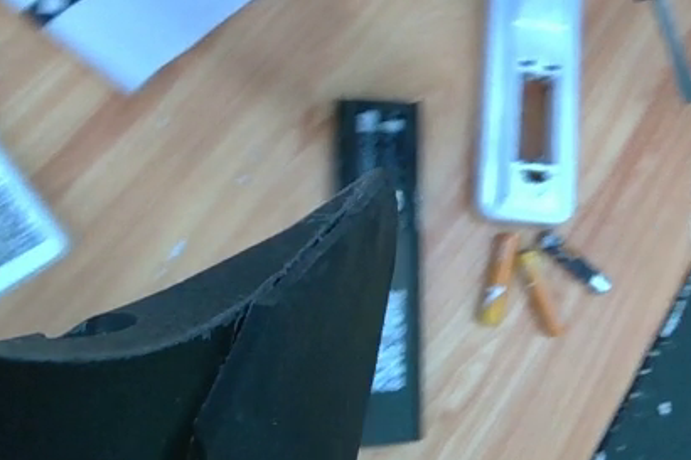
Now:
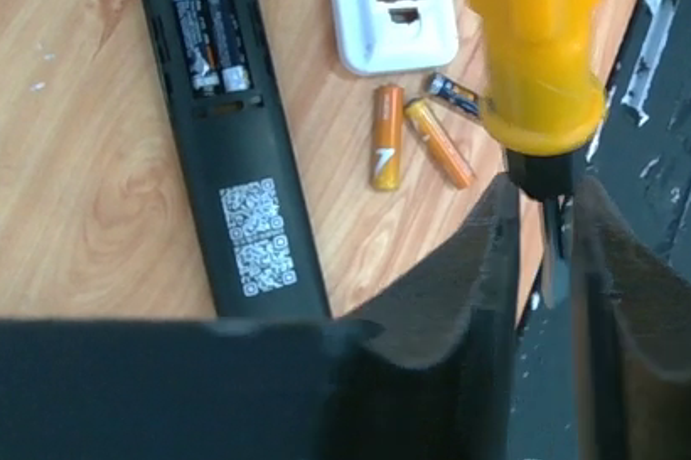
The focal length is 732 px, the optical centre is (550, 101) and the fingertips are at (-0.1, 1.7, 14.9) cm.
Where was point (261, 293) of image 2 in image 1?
[373, 393]
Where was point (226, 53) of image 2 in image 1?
[390, 178]
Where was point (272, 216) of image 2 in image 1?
[395, 324]
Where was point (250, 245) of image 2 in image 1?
[377, 345]
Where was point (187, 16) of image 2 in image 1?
[365, 146]
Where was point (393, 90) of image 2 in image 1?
[511, 237]
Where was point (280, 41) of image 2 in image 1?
[431, 177]
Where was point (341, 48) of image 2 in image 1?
[478, 191]
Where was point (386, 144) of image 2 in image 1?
[498, 282]
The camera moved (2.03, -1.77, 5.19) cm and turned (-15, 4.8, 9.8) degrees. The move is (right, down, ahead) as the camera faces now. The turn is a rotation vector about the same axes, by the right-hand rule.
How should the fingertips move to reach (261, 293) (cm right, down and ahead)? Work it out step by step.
In image 1: (373, 393)
Lens distortion: small
Corrected for the turn = (373, 393) rotated by (15, -4.8, -9.8) degrees = (356, 221)
Shift in x = 356 - 261 = 95 px
Pixels from centre = 356 - 550 = -194 px
Depth = (focal length * move right - pixels from centre * move ahead) / shift = (732 * 2.03 - (-194) * 5.19) / 95 = (1485.96 - (-1006.86)) / 95 = 2492.82 / 95 = 26.2 cm
Right of the camera: about -10.5 cm
Down from the camera: about 7.0 cm
Offset = (right, down, depth) - fingertips = (-10.5, 7.0, 26.2) - (-0.1, 1.7, 14.9) = (-10.4, 5.3, 11.3) cm
Between the fingers? no
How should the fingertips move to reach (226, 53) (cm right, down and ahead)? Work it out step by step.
In image 1: (390, 178)
Lens distortion: small
Corrected for the turn = (390, 178) rotated by (15, -4.8, -9.8) degrees = (323, 18)
Shift in x = 323 - 226 = 97 px
Pixels from centre = 323 - 550 = -227 px
Depth = (focal length * move right - pixels from centre * move ahead) / shift = (732 * 2.03 - (-227) * 5.19) / 97 = (1485.96 - (-1178.13)) / 97 = 2664.09 / 97 = 27.5 cm
Right of the camera = (x - centre x) * depth / focal length = (226 - 550) * 27.5 / 732 = -12.2 cm
Down from the camera = (y - centre y) * depth / focal length = (53 - 101) * 27.5 / 732 = -1.8 cm
Offset = (right, down, depth) - fingertips = (-12.2, -1.8, 27.5) - (-0.1, 1.7, 14.9) = (-12.1, -3.5, 12.6) cm
Between the fingers? no
